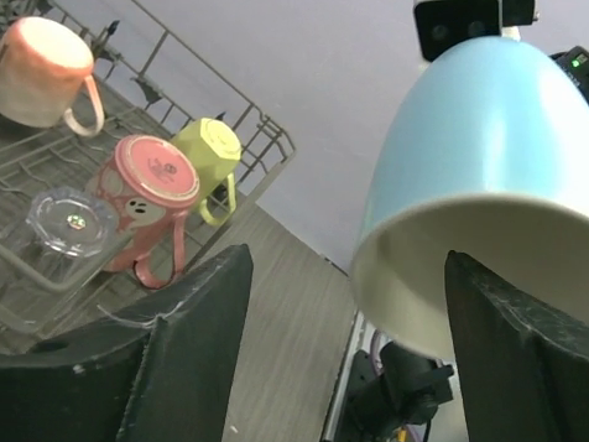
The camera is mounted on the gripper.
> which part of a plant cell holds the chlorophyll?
the chloroplasts
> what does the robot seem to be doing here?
handling a cup near a dish rack
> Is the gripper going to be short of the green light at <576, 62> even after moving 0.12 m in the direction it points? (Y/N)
Y
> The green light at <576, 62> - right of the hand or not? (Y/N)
Y
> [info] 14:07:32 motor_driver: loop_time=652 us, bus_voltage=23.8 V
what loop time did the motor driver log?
the logged loop time was 652 us.
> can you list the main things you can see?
mugs, a clear glass, a wire rack, a light blue cup, black gripper fingers
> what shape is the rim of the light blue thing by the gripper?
its rim is round.
